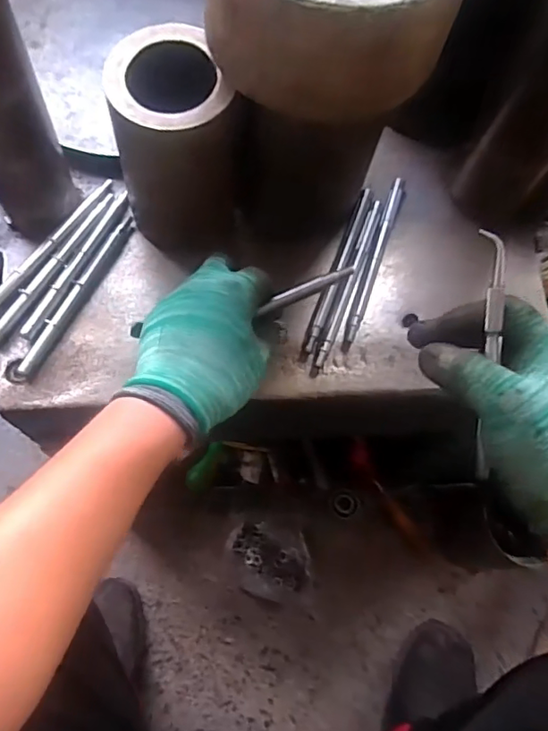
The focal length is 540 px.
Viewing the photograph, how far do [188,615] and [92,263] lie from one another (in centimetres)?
54.5

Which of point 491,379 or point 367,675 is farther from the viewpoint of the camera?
point 367,675

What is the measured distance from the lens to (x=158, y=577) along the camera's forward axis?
2.536 ft

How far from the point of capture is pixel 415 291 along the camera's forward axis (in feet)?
1.594

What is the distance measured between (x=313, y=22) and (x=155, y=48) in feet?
0.466

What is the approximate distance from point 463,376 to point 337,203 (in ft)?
0.713

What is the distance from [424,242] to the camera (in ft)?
1.647

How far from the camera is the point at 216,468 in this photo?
0.825m

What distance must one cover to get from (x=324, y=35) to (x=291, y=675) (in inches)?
29.97

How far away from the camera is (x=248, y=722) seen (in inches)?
28.22

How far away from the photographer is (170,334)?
368 mm

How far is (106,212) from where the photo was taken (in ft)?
1.549

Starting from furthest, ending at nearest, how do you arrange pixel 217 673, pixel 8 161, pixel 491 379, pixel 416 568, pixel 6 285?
pixel 416 568 → pixel 217 673 → pixel 6 285 → pixel 8 161 → pixel 491 379

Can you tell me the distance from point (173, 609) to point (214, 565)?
0.087m

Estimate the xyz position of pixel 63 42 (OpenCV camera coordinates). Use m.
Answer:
(-0.200, -0.298, 0.523)

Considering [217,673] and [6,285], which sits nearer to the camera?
[6,285]

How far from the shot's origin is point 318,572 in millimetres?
798

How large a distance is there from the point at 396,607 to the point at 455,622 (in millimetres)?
99

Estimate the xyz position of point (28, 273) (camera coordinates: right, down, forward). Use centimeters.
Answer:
(-20.5, -7.4, 44.1)

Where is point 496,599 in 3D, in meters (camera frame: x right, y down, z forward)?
(0.331, 0.357, 0.824)

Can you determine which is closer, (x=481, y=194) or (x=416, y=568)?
(x=481, y=194)

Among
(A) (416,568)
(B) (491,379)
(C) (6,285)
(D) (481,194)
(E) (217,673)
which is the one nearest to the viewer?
(B) (491,379)

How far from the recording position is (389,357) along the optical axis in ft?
1.508
